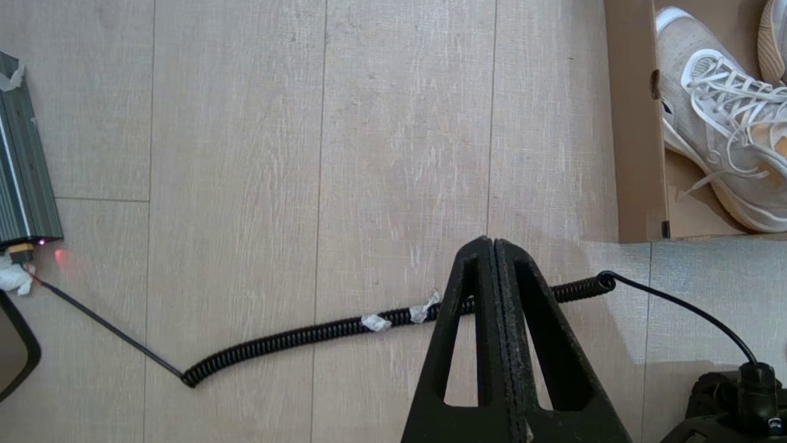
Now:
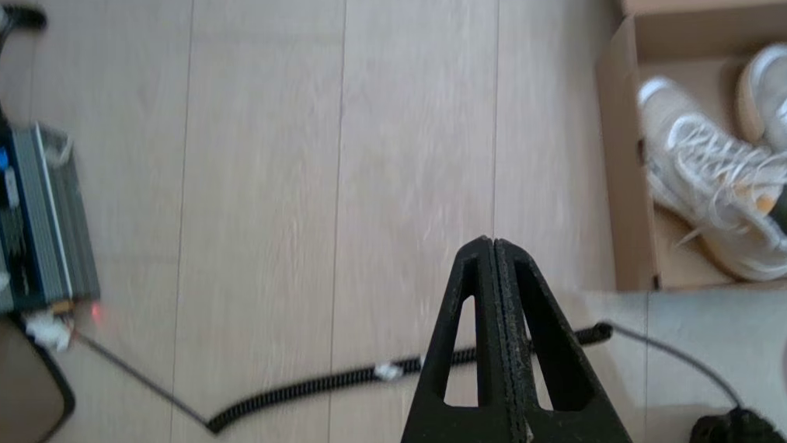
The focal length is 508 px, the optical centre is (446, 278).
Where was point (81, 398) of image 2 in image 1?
[47, 347]
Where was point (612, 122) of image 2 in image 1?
[622, 55]
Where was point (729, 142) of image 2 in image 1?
[750, 80]
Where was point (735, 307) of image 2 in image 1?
[743, 260]
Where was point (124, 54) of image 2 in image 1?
out of view
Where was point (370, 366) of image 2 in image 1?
[357, 317]
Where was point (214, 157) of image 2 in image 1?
[185, 87]
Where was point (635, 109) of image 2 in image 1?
[651, 37]
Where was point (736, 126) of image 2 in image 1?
[757, 63]
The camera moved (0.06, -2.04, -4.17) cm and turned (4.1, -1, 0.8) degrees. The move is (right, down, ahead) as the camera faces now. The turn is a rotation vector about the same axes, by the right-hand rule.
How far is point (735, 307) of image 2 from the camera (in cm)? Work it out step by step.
In image 1: (743, 260)
Lens distortion: small
With the camera's turn undone = (743, 260) rotated by (-4.1, 1, -0.8) degrees = (755, 292)
Disparity in x = 755 - 735 = 20 px
Pixels from centre = 755 - 446 = 309 px
Depth = (focal length · move right - pixels from centre · move ahead) / disparity = (508 · 0.06 - 309 · (-4.17)) / 20 = (30.48 - (-1288.53)) / 20 = 1319.01 / 20 = 66.0 cm
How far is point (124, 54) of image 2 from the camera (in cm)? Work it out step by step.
In image 1: out of view, so can't triangulate
Estimated depth ≈ 65.6 cm
